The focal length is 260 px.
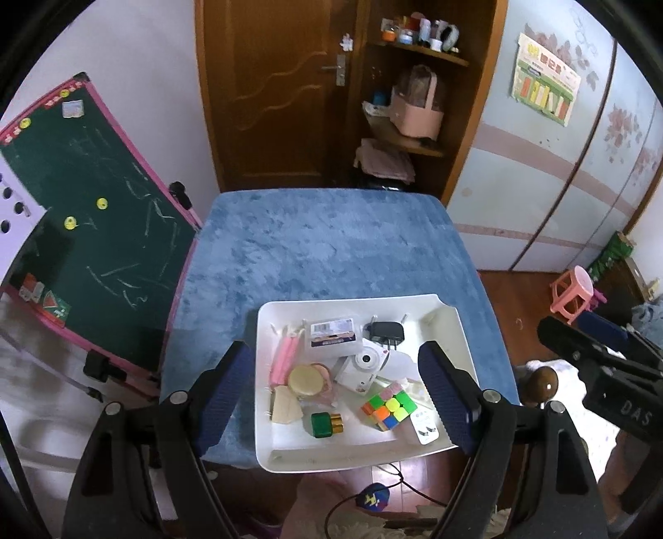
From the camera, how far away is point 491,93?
583 mm

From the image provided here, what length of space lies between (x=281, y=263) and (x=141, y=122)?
33.06 inches

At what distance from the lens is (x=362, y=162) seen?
3.902 feet

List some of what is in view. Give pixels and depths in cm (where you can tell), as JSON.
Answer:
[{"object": "green chalkboard", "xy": [104, 232]}, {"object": "green battery case", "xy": [325, 424], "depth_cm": 30.6}, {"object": "black charger", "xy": [388, 332], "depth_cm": 41.0}, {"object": "white plug adapter", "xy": [425, 431], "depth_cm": 28.6}, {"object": "white tray", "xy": [450, 332], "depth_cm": 38.3}, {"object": "round yellow tin", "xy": [307, 380], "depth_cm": 34.5}]

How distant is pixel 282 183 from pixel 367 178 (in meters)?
0.66

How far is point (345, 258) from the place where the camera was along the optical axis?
0.53 m

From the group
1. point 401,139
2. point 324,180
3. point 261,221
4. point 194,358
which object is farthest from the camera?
point 324,180

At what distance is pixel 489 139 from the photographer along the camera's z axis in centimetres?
73.6

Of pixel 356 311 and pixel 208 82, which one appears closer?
pixel 356 311

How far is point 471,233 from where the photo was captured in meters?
1.16

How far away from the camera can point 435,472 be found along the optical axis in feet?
2.51

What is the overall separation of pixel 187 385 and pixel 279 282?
0.852 ft

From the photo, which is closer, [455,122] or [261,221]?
[261,221]

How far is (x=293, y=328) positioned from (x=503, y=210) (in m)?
1.17

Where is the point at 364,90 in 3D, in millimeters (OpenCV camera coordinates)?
(169, -1001, 1090)

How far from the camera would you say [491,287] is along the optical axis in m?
1.36

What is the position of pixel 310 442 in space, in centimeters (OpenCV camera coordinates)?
(-3.2, 24.3, 31.9)

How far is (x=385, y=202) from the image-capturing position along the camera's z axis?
0.66 meters
